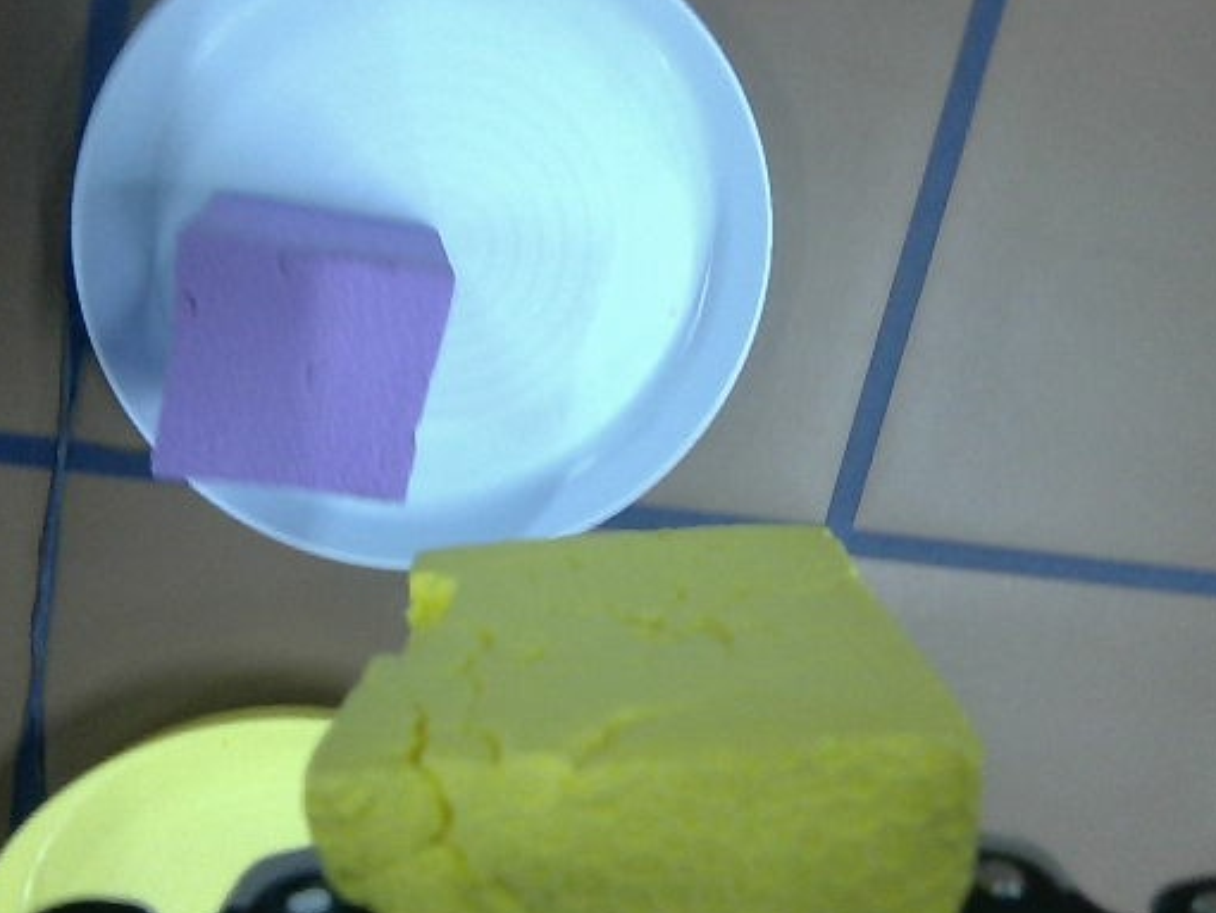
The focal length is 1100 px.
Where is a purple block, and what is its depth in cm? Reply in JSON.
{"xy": [311, 346], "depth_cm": 27.5}
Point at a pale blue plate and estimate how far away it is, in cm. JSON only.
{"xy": [711, 256], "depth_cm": 33.9}
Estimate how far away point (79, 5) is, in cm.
29.4
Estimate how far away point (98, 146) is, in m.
0.296
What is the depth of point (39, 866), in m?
0.352
